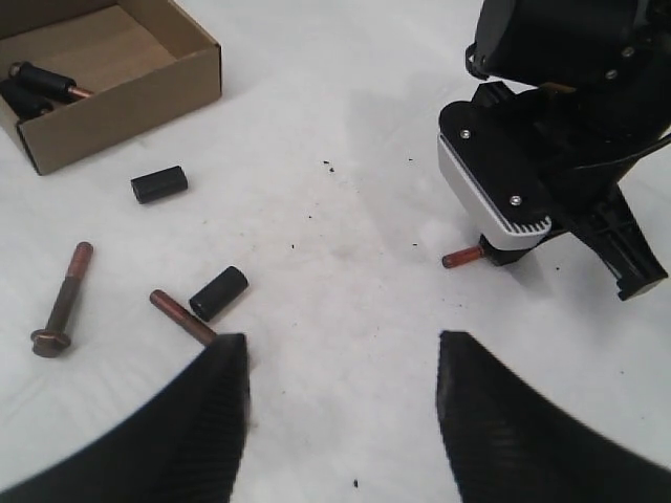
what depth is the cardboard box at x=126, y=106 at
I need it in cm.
About 36.4 centimetres
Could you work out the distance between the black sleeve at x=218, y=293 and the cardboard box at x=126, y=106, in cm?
About 15.6 centimetres
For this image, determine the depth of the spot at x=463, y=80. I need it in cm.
About 49.4 centimetres
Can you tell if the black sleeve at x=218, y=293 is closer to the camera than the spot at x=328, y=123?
Yep
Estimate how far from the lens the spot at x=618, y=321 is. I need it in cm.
About 36.1 centimetres
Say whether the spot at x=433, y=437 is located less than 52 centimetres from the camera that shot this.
Yep
